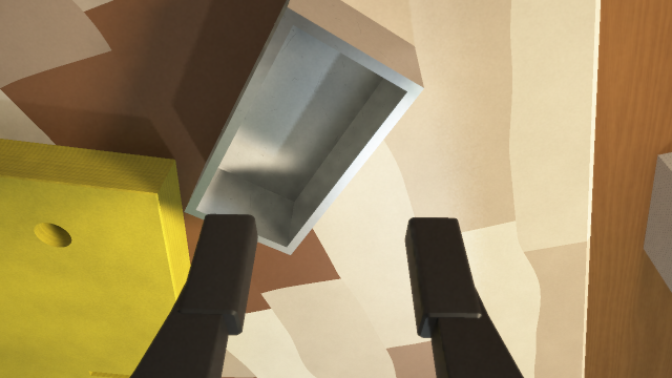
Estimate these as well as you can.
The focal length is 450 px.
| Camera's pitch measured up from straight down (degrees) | 41° |
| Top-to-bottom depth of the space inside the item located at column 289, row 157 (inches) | 0.9 inches |
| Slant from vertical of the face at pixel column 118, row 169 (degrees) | 0° |
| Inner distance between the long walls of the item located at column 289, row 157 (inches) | 1.3 inches |
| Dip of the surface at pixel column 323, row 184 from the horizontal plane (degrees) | 90° |
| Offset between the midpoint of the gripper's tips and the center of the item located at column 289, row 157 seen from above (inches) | 0.6 inches |
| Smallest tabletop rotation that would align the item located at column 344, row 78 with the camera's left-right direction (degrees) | 60° |
